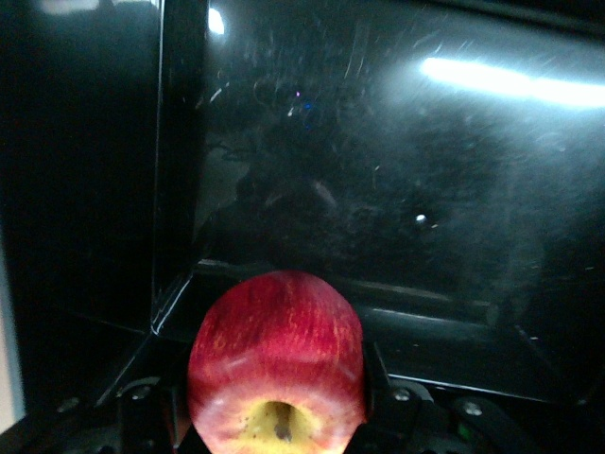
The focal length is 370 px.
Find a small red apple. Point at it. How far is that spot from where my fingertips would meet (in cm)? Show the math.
Where the fingertips would meet: at (282, 369), depth ≈ 16.4 cm
Small red apple: at (276, 364), depth ≈ 11.7 cm
Forward = object depth - fingertip depth = 11.7 - 16.4 = -4.7 cm
Right of the fingertips ≈ 0.1 cm
Down from the fingertips ≈ -2.0 cm
Straight-line distance = sqrt(forward^2 + right^2 + down^2) = sqrt((-4.7)^2 + 0.1^2 + (-2.0)^2) = 5.1 cm
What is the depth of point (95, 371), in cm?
18.0
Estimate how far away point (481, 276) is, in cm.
21.9
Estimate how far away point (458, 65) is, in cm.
17.8
